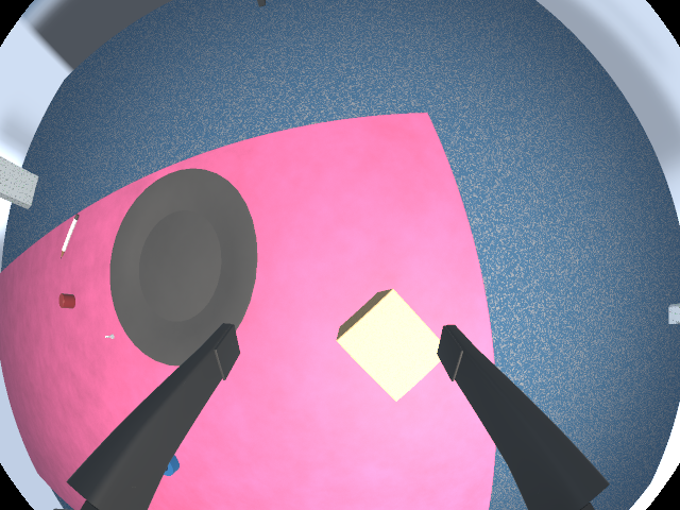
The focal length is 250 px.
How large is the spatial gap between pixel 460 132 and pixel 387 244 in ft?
3.459

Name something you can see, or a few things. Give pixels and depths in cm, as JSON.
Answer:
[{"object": "pencil", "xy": [69, 234], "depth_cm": 29.1}, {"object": "plate", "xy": [183, 264], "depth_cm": 27.4}, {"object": "cylinder", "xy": [67, 301], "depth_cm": 25.1}, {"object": "box", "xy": [390, 342], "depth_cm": 17.0}]

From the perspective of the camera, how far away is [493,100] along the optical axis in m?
1.035

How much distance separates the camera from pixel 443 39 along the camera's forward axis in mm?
1148

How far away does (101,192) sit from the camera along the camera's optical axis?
1007mm

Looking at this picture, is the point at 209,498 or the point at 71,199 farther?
the point at 71,199

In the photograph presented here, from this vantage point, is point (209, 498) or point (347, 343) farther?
point (209, 498)

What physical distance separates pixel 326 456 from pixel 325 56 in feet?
5.369

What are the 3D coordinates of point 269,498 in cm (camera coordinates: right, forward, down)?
(-9.9, 21.6, 34.1)

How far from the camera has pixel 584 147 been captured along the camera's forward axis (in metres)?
0.988

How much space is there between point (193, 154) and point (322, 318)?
1.165 m

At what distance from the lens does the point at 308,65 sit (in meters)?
1.093

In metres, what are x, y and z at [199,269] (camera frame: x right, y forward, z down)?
(-0.174, 0.273, 0.018)

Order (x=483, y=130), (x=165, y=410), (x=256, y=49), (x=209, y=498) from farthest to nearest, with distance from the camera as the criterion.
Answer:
(x=256, y=49), (x=483, y=130), (x=209, y=498), (x=165, y=410)

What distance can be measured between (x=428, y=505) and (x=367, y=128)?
21.51 inches

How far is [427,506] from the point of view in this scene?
0.207 metres

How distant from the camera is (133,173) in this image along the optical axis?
1.012 meters

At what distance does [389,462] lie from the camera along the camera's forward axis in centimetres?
22.7
